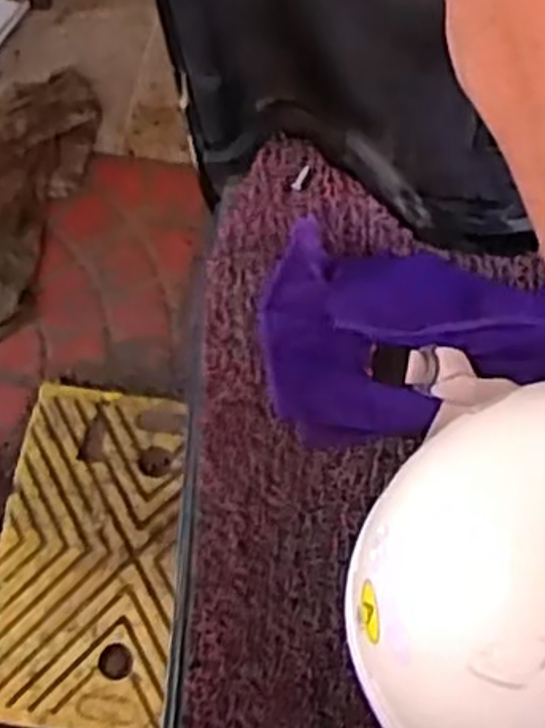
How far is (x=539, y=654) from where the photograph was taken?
16.07 inches

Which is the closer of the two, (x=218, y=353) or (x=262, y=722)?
(x=262, y=722)

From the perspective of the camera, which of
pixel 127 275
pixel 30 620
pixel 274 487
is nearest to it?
pixel 274 487

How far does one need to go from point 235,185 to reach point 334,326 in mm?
144

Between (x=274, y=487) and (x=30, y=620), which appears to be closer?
(x=274, y=487)

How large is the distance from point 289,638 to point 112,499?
1.226 ft

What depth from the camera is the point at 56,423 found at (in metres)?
0.928

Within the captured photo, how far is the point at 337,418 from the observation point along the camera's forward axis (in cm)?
59.3

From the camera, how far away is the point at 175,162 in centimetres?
100.9

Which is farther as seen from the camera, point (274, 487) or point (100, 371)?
point (100, 371)

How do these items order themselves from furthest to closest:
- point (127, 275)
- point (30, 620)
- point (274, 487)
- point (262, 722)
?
point (127, 275), point (30, 620), point (274, 487), point (262, 722)

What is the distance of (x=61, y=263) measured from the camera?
0.996 meters

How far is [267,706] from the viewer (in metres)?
0.546

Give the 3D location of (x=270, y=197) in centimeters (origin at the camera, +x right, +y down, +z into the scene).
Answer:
(-0.1, -11.3, 66.0)

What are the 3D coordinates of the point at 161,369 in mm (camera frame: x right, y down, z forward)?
(-106, 5, 948)

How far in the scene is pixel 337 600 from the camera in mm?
571

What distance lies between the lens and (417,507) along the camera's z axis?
1.550 feet

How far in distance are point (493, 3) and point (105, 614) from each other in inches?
30.74

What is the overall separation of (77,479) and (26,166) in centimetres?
32.7

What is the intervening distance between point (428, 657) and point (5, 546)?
0.543 metres

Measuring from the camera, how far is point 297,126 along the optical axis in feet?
2.224

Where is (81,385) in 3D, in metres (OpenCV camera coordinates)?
(-0.181, 0.020, 0.944)

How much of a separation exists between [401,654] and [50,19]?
88.8cm
